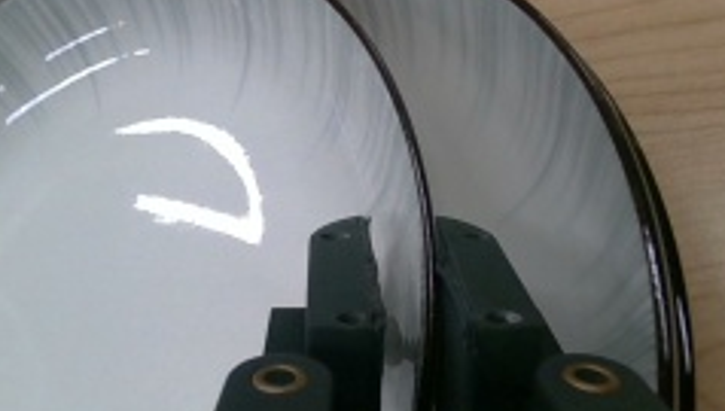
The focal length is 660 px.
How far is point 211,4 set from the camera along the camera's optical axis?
0.16 meters

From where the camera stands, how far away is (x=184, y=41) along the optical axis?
0.17m

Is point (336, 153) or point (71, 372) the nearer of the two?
point (336, 153)

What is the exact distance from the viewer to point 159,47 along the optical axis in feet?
0.57

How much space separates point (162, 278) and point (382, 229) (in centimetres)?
7.7

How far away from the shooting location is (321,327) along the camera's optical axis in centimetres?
7.2

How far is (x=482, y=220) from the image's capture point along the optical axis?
0.388ft

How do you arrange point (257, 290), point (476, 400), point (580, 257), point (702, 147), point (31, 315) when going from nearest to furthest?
point (476, 400) < point (580, 257) < point (702, 147) < point (257, 290) < point (31, 315)

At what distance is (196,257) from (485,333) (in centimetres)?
11.0

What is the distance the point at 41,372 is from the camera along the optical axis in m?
0.17

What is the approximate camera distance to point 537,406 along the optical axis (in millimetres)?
67

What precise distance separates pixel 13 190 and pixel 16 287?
0.099ft

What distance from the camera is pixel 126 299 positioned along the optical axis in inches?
6.73

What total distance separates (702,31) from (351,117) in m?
0.07

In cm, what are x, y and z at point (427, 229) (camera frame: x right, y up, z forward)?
(0.9, -0.3, 9.3)

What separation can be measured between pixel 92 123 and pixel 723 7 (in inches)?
6.20

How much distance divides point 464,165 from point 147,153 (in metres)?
0.09

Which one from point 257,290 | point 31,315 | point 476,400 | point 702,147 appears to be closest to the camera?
point 476,400

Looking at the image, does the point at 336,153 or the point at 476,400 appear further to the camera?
the point at 336,153

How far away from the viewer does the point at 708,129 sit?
0.392 feet

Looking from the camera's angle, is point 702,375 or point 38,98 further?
point 38,98

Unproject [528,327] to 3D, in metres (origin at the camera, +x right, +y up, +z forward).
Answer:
(0.018, -0.013, 0.071)

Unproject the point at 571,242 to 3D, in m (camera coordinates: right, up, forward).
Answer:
(0.031, -0.006, 0.099)
